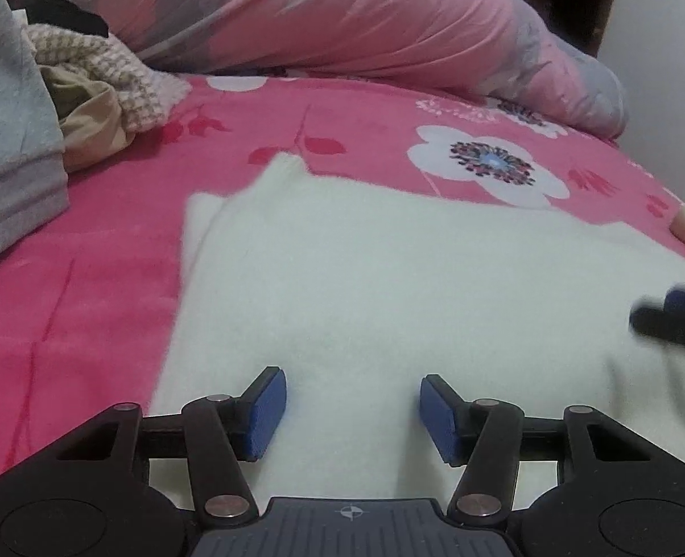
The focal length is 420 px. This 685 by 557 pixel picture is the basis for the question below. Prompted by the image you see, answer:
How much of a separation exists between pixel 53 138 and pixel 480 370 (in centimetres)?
32.4

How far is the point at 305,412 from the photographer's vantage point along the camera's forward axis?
152 mm

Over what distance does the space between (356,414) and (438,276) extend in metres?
0.10

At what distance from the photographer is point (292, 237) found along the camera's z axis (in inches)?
8.96

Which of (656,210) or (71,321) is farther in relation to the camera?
(656,210)

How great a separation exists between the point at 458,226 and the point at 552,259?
7.0 cm

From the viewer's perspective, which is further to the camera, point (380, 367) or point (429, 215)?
point (429, 215)

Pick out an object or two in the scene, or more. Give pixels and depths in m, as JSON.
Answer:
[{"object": "white fleecy garment", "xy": [408, 295], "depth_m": 0.208}, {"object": "bed", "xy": [94, 261], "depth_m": 0.231}]

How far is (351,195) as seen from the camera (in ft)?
0.93

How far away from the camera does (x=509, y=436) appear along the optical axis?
0.08 meters

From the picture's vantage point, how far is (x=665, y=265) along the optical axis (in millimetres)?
304

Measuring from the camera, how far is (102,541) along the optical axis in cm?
4.8

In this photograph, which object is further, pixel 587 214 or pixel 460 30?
pixel 460 30

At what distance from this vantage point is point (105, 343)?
18.4cm

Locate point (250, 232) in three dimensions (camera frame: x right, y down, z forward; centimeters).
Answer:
(-4.8, -2.4, 21.9)

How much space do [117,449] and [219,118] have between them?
1.597ft

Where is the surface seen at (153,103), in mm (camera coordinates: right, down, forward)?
(-178, -164, 351)

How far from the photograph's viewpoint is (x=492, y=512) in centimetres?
5.9
